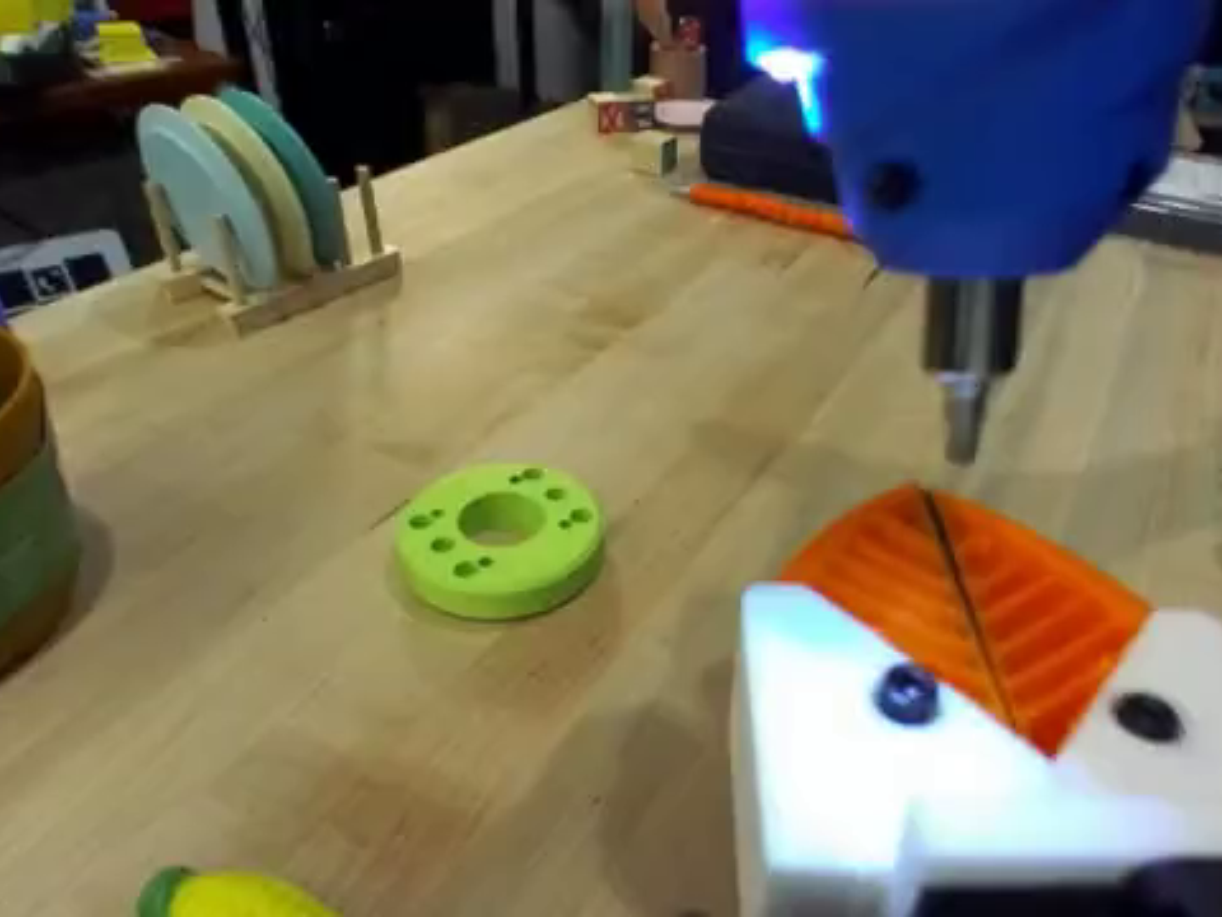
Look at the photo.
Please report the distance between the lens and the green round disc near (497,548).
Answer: ~0.393 meters
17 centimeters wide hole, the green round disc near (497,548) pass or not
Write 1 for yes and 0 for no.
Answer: 1
